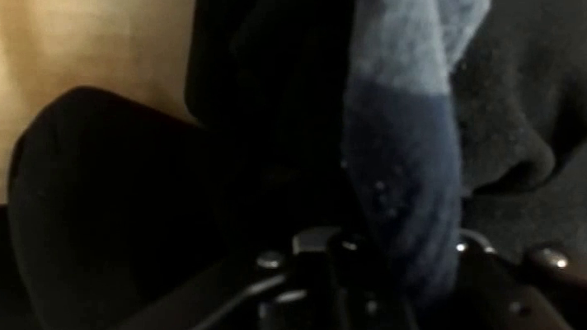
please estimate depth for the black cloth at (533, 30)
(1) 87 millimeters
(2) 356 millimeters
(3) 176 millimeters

3

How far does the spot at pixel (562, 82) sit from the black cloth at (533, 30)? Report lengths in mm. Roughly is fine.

18 millimeters

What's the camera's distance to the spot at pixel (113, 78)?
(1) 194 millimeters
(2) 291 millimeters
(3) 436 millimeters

1

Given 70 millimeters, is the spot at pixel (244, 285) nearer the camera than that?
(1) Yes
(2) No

2

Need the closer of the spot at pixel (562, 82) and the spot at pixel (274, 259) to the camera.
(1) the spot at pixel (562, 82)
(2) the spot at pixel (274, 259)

2

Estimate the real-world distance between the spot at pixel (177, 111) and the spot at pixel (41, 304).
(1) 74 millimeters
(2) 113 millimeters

1

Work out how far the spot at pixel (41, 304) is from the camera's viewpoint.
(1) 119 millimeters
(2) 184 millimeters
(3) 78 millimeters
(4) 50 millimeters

2

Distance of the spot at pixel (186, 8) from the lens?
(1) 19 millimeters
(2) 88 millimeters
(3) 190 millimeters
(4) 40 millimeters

3

